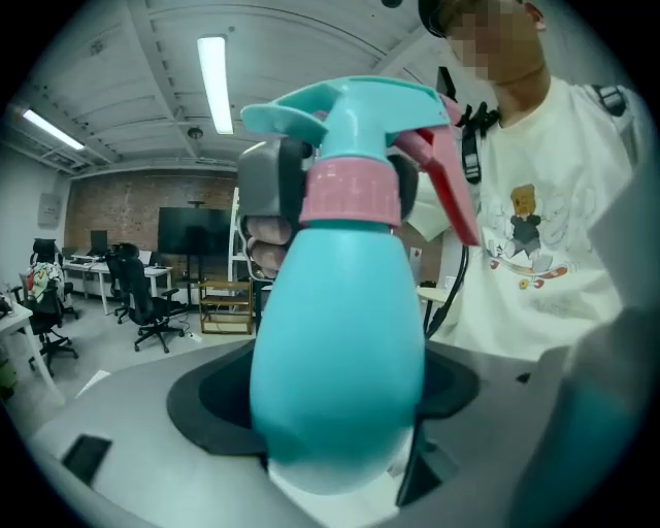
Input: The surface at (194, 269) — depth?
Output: Maybe 220.1 centimeters.
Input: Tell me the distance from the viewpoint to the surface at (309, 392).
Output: About 4.9 centimeters from the camera.
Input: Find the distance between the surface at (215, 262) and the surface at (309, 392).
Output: Best guess: 307.2 centimeters.
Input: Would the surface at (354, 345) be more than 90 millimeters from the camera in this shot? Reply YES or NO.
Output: NO.
